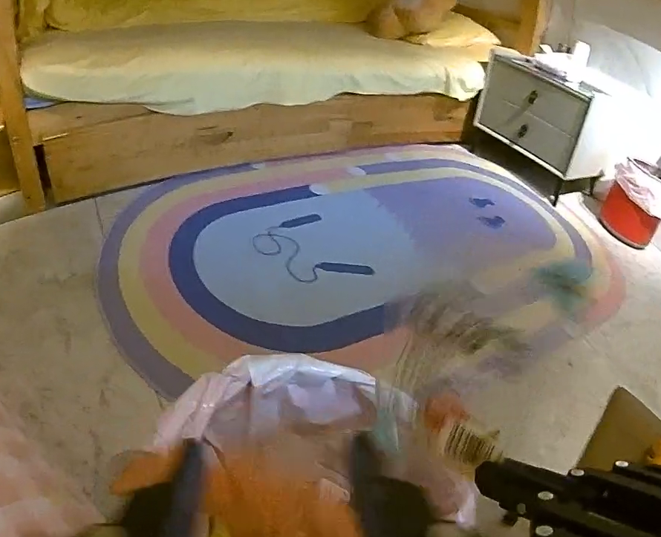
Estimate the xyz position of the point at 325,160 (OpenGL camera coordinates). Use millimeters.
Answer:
(-10, 343, -1417)

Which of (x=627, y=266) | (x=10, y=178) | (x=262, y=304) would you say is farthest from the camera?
(x=627, y=266)

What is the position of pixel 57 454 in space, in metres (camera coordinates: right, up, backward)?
(-0.402, -0.265, -0.546)

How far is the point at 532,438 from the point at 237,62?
43.37 inches

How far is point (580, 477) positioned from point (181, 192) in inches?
45.25

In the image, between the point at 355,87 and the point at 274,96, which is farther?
the point at 355,87

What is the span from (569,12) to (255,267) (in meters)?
1.690

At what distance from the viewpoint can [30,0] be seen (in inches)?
48.21

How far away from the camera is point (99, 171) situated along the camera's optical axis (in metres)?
1.077

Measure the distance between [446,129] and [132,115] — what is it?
1.123 metres

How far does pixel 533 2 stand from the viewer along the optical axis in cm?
155.1

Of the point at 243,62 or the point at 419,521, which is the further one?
the point at 243,62

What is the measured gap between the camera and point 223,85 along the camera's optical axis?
3.639 feet

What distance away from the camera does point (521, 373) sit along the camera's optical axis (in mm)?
823

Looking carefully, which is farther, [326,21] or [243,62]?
[326,21]

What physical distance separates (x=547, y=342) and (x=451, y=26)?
1498mm

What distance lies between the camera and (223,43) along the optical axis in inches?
47.19

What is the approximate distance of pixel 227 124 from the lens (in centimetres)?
120.3

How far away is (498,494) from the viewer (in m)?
0.178

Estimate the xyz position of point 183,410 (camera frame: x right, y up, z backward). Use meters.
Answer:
(-0.119, -0.114, -0.345)

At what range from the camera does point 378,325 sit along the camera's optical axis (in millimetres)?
862

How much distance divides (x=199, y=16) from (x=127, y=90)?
104.5 centimetres

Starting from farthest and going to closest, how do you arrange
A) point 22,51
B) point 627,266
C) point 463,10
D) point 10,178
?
point 463,10 → point 627,266 → point 10,178 → point 22,51
